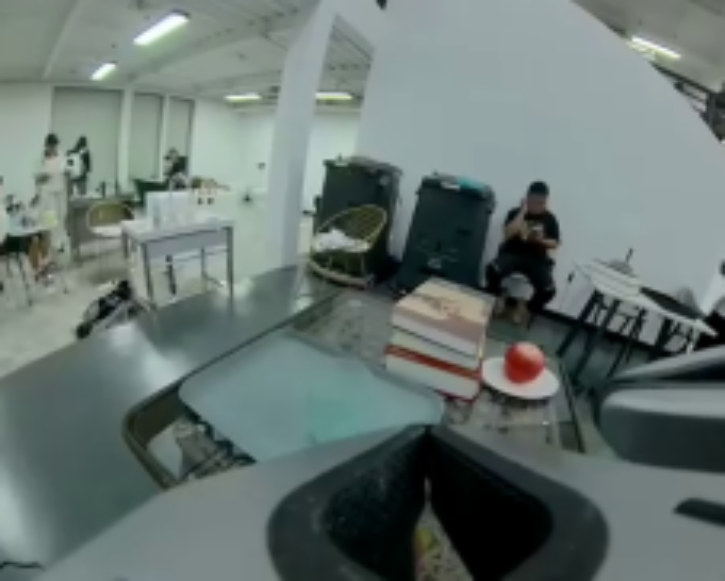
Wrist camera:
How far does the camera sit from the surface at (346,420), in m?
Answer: 0.30 m.
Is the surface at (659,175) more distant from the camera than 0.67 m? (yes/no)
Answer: Yes.
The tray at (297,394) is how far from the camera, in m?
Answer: 0.41 m.
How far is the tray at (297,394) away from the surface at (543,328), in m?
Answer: 2.43 m.
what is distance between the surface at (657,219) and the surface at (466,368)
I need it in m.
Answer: 2.83 m.
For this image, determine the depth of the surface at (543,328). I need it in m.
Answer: 2.13 m.
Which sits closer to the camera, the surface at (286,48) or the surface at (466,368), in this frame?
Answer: The surface at (466,368).
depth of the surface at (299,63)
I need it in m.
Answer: 1.95 m.
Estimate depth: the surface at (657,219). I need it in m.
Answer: 1.61 m.
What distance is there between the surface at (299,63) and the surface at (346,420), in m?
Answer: 2.65 m.
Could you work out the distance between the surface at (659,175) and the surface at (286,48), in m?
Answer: 4.82 m.
